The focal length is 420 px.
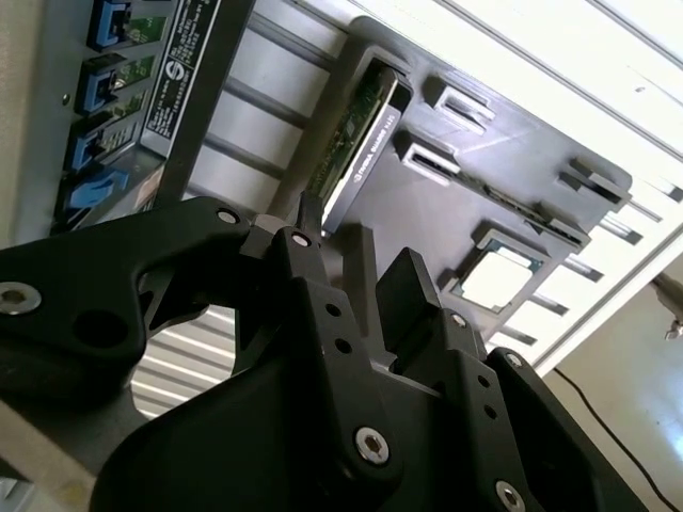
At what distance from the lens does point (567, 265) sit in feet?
1.08

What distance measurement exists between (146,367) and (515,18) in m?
0.40

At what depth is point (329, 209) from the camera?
0.22 m

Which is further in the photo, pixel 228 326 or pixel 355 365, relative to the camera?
pixel 228 326

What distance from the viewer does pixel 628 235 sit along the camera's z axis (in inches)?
12.48

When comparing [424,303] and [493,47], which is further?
[493,47]

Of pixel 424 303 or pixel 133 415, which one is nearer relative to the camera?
pixel 133 415

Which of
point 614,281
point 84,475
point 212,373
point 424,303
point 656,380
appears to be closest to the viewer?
point 84,475

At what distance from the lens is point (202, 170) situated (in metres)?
0.29

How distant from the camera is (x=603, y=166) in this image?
281 millimetres

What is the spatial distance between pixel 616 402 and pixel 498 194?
2.01 m

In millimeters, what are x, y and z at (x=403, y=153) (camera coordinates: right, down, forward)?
(39, -63, 258)

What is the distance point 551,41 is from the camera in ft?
0.81

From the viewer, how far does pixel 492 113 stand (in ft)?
0.80

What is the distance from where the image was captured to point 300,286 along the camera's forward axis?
9.0 cm

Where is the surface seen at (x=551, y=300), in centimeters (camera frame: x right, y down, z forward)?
(17.5, 3.7, 34.8)

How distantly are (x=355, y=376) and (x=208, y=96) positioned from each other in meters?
0.23

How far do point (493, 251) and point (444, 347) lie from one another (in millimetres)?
212

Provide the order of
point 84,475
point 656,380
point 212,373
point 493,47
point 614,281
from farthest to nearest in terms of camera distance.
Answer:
point 656,380 → point 212,373 → point 614,281 → point 493,47 → point 84,475

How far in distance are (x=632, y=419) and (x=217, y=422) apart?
2367 mm

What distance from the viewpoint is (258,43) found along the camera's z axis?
0.816 ft

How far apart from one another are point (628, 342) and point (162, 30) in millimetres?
1934

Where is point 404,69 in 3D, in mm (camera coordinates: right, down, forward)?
(34, -96, 218)
